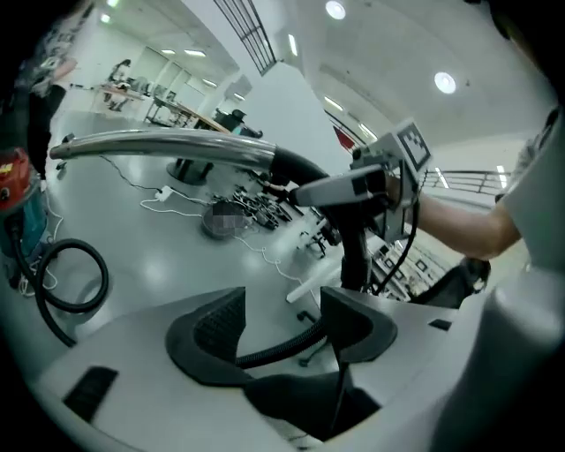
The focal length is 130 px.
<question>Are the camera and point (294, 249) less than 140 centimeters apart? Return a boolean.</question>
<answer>False</answer>
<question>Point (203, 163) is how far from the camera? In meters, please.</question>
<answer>2.121 meters, roughly.</answer>
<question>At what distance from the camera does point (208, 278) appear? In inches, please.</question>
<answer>About 31.7 inches.</answer>
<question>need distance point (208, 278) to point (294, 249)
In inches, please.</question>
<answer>About 54.6 inches.</answer>
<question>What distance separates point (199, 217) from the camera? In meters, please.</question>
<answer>Close to 1.174 meters.</answer>
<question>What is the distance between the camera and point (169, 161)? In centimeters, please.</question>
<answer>144.4 centimeters.</answer>
